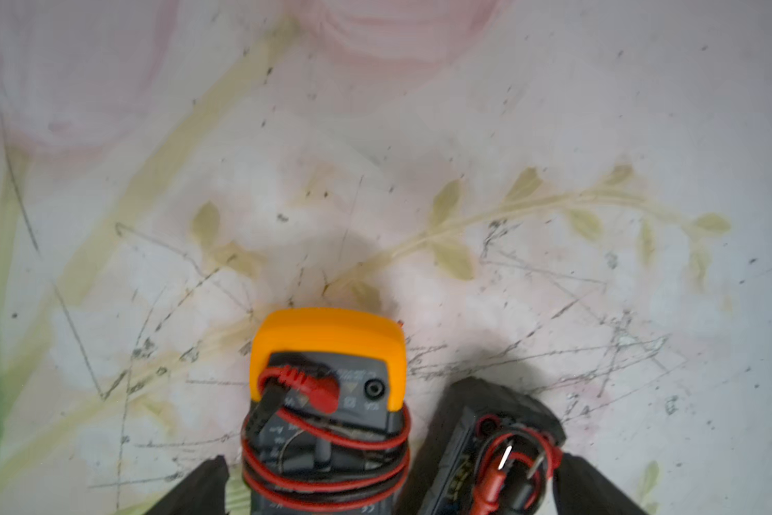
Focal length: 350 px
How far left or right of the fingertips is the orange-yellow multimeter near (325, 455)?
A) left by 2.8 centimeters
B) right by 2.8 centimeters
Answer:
A
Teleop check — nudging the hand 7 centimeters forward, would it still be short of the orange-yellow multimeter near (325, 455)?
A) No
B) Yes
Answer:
A
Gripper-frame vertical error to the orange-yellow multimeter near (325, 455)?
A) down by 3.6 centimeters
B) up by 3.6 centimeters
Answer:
A
